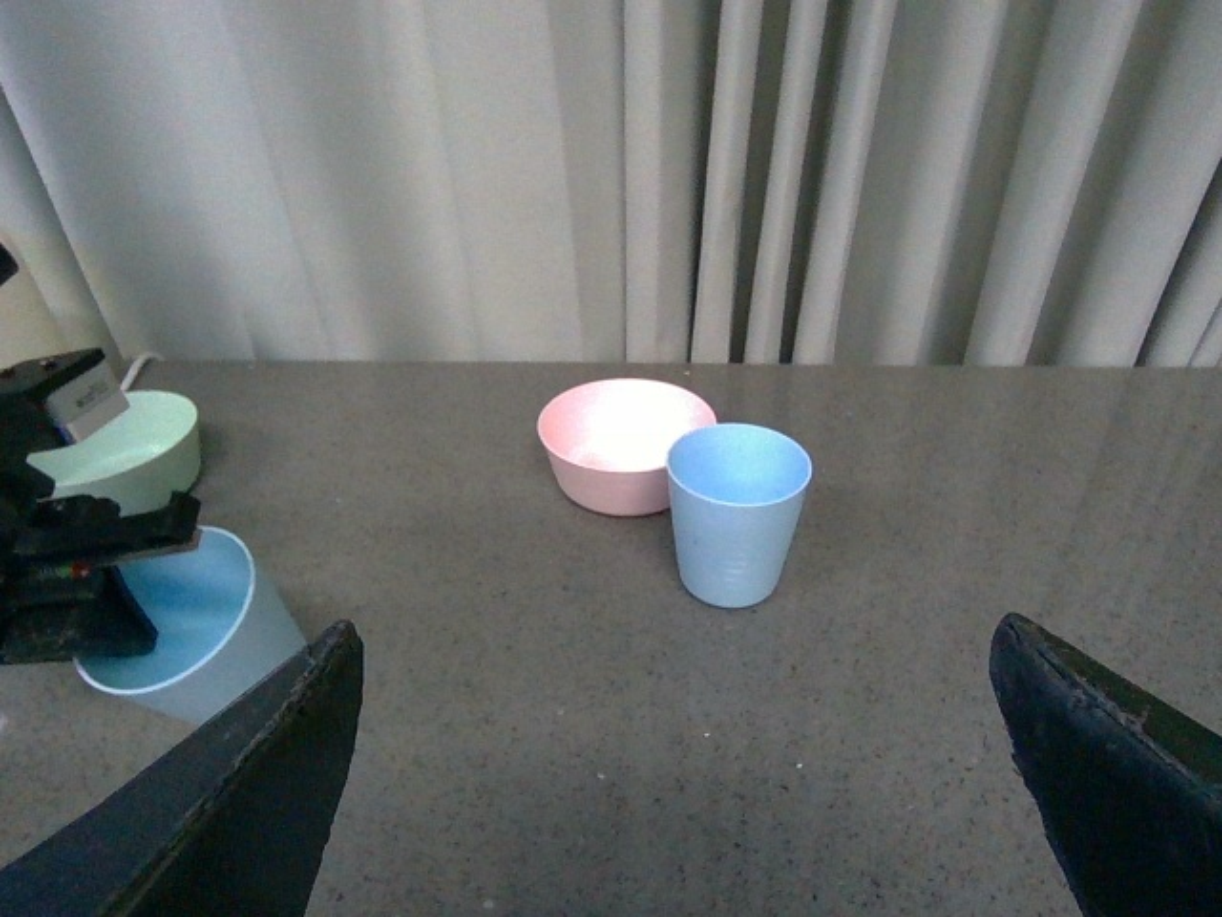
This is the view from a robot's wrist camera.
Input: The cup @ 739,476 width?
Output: 6.4 cm
